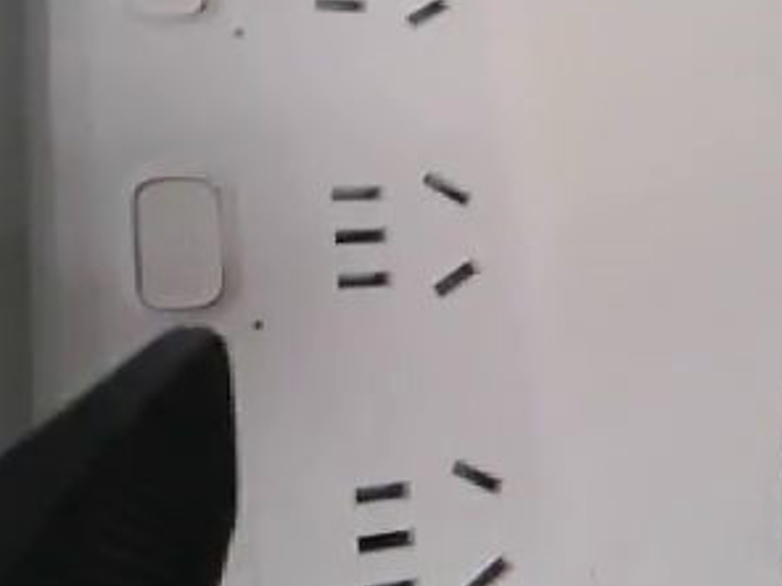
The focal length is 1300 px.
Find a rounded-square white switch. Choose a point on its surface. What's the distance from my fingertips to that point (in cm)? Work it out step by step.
Where the fingertips would meet: at (516, 493), depth ≈ 12.0 cm
Rounded-square white switch: at (175, 209), depth ≈ 17.2 cm
Forward = object depth − fingertip depth = 17.2 − 12.0 = 5.2 cm
Right of the fingertips ≈ -4.4 cm
Down from the fingertips ≈ -2.3 cm
Total distance = √(forward² + right² + down²) = √(5.2² + (-4.4)² + (-2.3)²) = 7.2 cm
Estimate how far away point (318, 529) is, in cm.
16.8
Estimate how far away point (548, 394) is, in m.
0.188
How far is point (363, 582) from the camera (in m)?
0.168
